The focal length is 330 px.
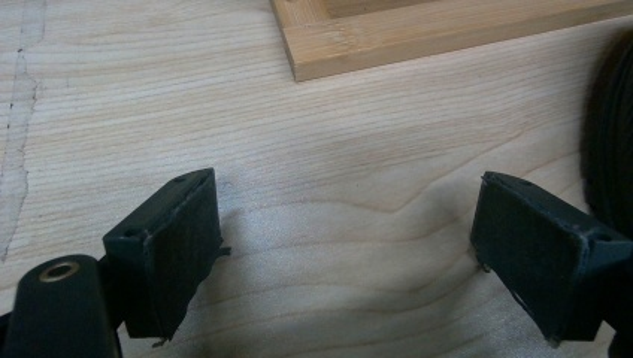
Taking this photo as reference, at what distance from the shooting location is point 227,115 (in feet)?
0.40

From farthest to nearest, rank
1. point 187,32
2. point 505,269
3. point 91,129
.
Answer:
point 187,32 → point 91,129 → point 505,269

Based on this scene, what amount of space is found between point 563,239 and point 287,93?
0.10 metres

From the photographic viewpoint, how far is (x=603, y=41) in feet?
0.46

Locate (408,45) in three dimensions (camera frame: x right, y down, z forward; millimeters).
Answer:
(37, -54, 129)

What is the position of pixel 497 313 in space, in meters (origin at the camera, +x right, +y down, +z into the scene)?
(0.051, 0.038, 0.091)

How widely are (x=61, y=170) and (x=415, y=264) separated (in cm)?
12.2

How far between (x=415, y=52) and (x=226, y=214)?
9.9 centimetres

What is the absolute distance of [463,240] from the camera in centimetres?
10.1

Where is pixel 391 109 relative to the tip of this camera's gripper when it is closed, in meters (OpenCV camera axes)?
(0.019, -0.034, 0.010)

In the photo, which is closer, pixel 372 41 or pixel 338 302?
pixel 338 302

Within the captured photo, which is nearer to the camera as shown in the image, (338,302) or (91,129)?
(338,302)

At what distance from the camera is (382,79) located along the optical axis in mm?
130

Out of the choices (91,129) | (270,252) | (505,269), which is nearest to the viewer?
(505,269)

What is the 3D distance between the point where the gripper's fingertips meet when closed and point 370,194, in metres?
0.01

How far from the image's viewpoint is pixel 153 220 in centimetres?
6.4

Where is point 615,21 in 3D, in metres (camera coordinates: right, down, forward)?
(0.136, -0.072, 0.147)

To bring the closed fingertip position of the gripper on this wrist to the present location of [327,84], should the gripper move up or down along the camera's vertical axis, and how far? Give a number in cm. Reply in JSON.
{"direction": "up", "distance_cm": 4.5}

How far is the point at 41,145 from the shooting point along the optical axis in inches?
4.56

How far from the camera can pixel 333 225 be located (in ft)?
0.34

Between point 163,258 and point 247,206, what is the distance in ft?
0.14

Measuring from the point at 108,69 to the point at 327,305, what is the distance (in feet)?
0.42

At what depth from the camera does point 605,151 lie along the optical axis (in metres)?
0.12

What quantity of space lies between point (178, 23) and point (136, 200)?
0.09 metres

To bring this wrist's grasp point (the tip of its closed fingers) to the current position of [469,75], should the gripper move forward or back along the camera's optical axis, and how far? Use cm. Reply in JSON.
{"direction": "forward", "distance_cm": 1.9}

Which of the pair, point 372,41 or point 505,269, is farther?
point 372,41

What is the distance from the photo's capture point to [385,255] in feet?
0.32
